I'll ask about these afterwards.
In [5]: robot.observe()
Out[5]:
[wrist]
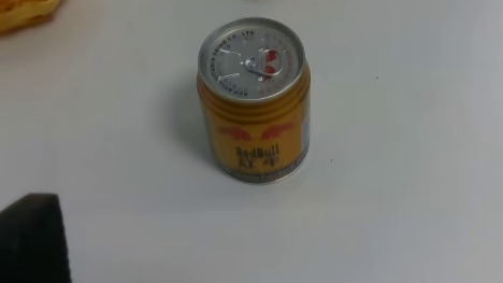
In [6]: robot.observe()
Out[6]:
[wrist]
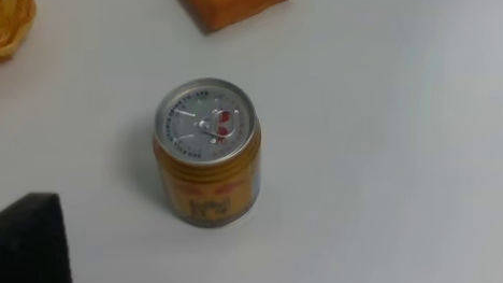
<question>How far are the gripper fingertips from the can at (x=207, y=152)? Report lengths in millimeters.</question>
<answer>The fingertips are 261 millimetres from the can at (x=207, y=152).</answer>
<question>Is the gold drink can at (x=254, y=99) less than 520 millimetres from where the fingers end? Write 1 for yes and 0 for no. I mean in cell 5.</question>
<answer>1</answer>
